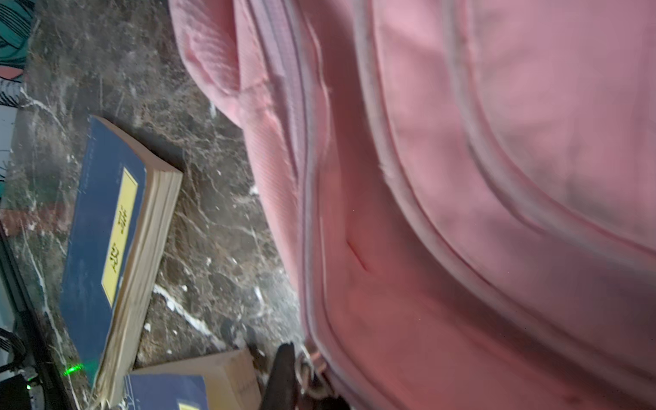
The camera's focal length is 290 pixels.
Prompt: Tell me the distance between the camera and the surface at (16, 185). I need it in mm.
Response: 355 mm.

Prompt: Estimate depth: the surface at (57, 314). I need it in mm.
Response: 293 mm.

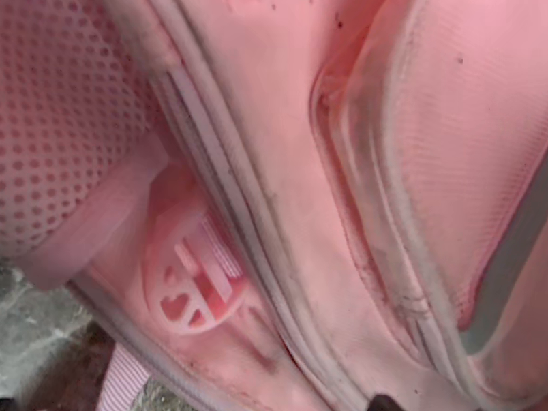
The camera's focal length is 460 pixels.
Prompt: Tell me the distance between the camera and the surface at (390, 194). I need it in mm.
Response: 122 mm.

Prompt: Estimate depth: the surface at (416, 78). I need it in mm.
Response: 132 mm.

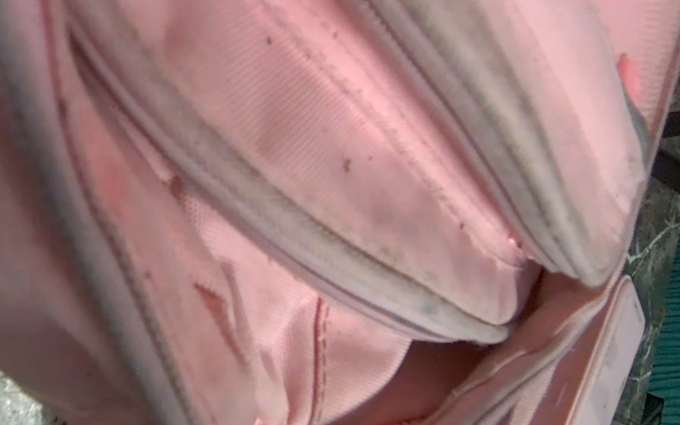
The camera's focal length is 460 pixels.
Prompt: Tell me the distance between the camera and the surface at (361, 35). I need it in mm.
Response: 82 mm.

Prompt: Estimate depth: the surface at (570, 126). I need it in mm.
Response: 112 mm.

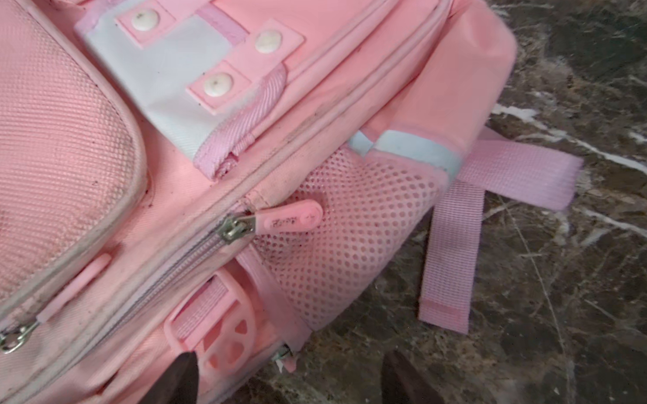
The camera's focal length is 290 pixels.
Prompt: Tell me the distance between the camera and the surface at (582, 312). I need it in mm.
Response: 182 mm.

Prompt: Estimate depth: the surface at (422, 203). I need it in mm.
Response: 119 mm.

